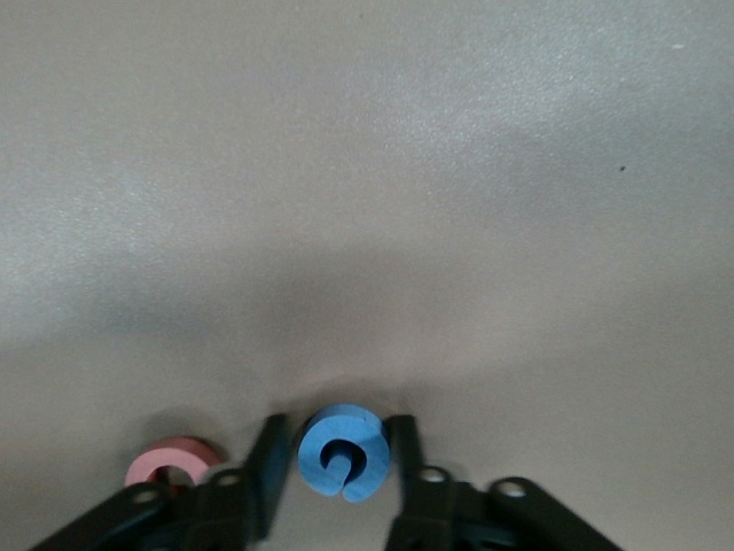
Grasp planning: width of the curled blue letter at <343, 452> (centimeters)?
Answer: Approximately 3.0 cm
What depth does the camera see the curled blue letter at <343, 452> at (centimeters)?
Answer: Approximately 14.9 cm
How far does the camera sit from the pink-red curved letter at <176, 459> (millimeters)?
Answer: Approximately 148 mm
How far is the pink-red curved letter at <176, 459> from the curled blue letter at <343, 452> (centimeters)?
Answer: Approximately 5.6 cm
